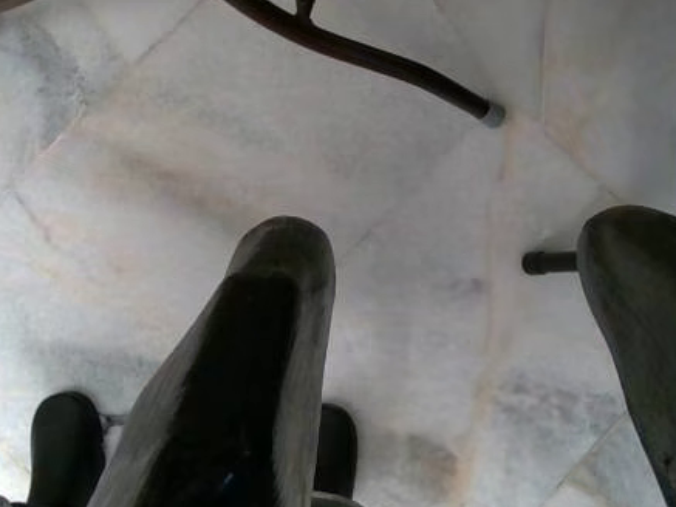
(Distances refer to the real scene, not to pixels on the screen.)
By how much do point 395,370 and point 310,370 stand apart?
22.17 inches

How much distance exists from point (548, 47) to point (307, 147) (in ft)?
0.914

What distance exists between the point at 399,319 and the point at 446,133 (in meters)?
0.198

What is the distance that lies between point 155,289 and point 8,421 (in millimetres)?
194

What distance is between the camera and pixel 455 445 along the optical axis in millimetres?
615

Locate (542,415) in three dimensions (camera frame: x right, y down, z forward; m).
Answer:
(0.201, 0.159, 0.610)

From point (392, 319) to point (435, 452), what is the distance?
0.446 feet

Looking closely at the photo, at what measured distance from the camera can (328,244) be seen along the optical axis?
10.1 centimetres

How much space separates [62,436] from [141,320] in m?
0.127

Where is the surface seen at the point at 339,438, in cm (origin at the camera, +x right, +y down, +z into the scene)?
(0.2, 17.7, 60.9)

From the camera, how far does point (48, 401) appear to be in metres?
0.638

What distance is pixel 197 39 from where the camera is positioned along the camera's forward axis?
0.668 meters

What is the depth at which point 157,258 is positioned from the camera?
0.648 m

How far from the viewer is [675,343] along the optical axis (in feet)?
0.236

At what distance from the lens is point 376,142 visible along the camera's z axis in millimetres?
645

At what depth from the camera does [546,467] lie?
1.990 ft

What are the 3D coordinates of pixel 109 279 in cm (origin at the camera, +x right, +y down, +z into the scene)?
(-23.3, 2.6, 65.0)

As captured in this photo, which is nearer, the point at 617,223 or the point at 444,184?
the point at 617,223

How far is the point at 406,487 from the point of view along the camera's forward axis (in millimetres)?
616

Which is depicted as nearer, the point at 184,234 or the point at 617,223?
the point at 617,223
